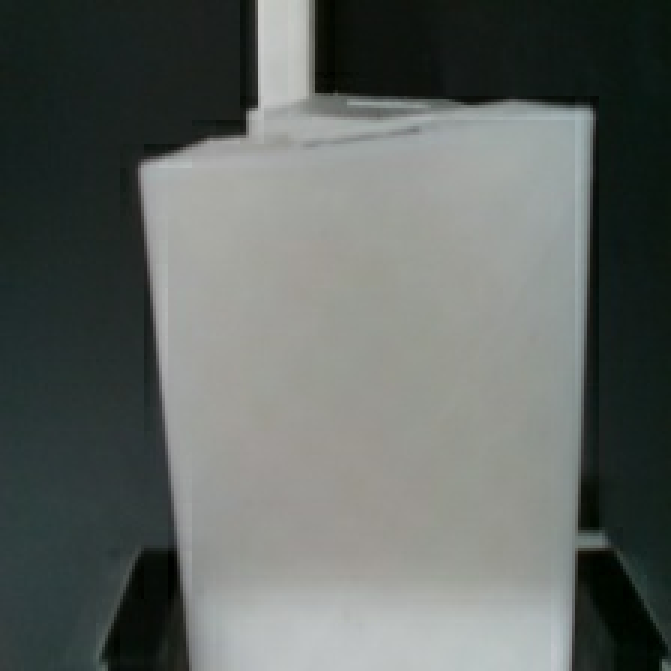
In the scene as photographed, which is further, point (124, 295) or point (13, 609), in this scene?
point (13, 609)

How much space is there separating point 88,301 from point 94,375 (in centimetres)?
2.3

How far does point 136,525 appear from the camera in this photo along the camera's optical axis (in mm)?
262

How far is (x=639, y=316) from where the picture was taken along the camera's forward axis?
0.759 feet

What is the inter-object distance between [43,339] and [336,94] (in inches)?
6.60

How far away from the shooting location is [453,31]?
21.4 centimetres

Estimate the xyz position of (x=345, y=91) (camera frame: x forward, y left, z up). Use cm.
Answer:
(22.0, -0.3, 6.3)

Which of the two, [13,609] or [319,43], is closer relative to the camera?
[319,43]

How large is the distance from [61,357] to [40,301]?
0.062 ft

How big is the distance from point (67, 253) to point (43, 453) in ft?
0.218

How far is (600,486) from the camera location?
24.7 centimetres

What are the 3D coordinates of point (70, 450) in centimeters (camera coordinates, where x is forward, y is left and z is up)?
(25.6, 14.5, -3.7)

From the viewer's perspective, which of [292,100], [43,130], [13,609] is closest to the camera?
[292,100]

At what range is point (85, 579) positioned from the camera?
0.881ft

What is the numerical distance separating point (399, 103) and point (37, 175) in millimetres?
178

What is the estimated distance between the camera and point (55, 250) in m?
0.239

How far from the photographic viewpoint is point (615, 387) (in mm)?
238

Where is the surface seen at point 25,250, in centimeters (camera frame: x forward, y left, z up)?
(23.9, 15.9, 2.3)

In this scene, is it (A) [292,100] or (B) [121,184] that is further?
(B) [121,184]

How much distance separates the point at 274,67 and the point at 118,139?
3.40 inches

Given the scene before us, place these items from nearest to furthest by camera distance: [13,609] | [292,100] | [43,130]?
[292,100] → [43,130] → [13,609]

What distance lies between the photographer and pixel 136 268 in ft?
0.783

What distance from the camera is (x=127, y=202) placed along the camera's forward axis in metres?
0.233
